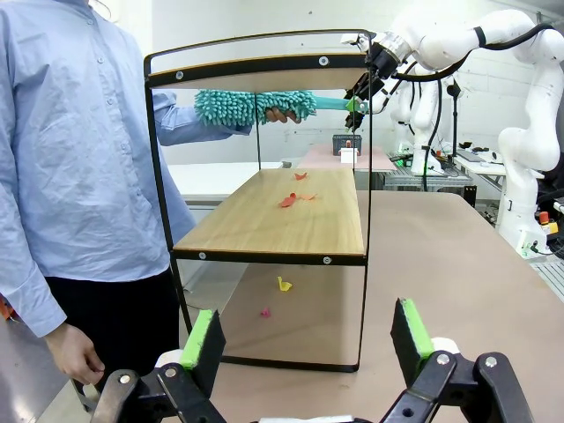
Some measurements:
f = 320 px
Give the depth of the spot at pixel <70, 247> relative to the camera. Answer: 446 mm or so.
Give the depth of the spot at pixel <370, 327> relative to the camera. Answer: 425 mm or so.
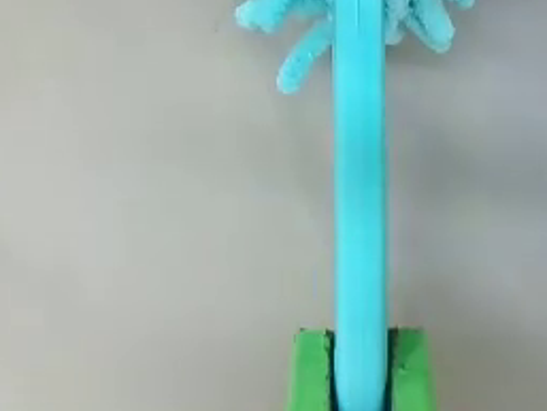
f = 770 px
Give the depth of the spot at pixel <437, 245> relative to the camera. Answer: 252 mm or so.
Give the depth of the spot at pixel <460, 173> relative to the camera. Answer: 250 mm or so.
